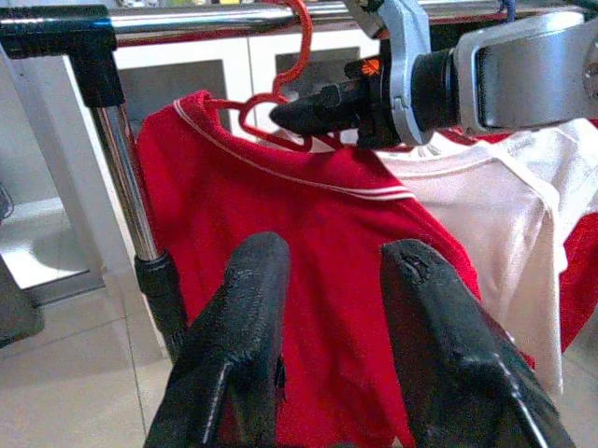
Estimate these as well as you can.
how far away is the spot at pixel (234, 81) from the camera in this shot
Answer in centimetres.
82.5 centimetres.
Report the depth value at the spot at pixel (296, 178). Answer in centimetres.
31.1 centimetres.
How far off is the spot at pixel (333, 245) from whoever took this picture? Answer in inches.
12.9 inches.
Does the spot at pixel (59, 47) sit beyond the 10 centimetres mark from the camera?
Yes.
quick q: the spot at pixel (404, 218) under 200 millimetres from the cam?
No.
